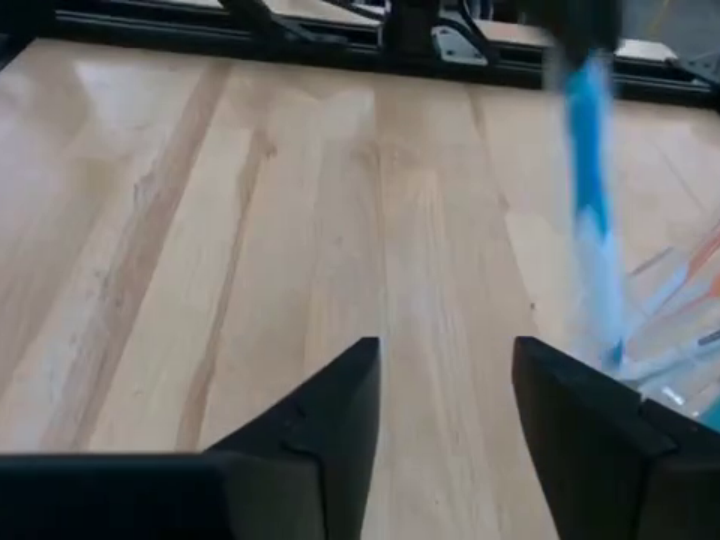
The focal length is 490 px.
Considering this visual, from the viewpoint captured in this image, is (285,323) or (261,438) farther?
(285,323)

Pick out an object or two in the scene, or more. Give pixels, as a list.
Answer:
- blue toothbrush (588, 195)

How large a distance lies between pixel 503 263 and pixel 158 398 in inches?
8.86

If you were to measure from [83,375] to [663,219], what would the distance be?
417mm

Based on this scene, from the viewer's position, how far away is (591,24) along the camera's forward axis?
13.9cm

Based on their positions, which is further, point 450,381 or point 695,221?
point 695,221

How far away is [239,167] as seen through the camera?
37.6 cm

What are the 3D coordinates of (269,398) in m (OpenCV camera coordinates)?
(-0.046, 0.065, 0.250)

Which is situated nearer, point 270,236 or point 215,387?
point 215,387

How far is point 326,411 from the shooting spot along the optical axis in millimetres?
70

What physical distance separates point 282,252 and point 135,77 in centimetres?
25.7

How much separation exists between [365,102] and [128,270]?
0.27m

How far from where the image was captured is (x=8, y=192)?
33.5cm

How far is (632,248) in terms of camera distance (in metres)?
0.35

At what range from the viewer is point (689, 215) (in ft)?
1.26

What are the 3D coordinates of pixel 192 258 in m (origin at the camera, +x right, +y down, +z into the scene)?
(-0.103, -0.007, 0.309)

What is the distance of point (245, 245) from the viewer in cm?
32.1

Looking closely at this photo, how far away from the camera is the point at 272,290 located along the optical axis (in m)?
0.30
